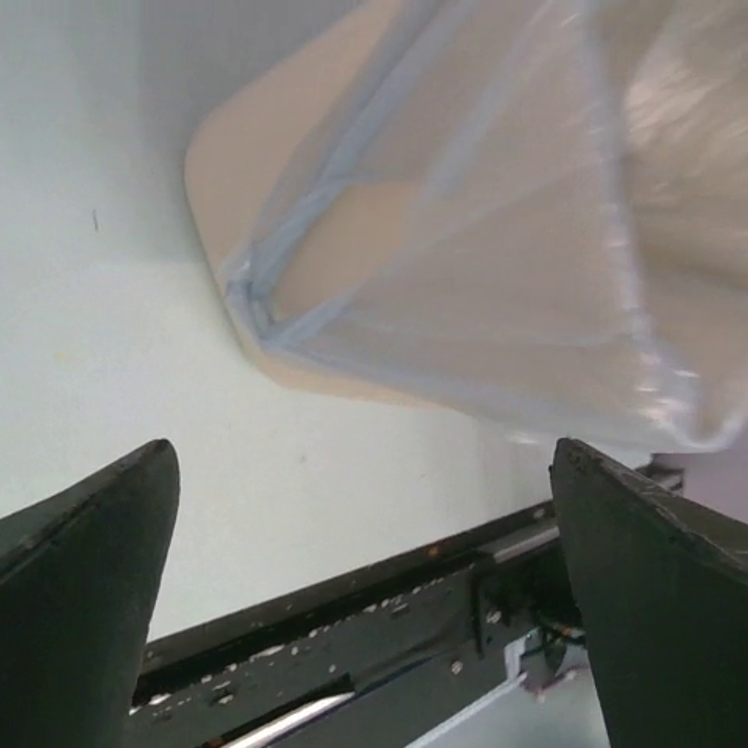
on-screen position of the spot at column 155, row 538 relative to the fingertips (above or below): below
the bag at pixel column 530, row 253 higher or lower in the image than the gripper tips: higher
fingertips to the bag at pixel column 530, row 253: 10.3 centimetres
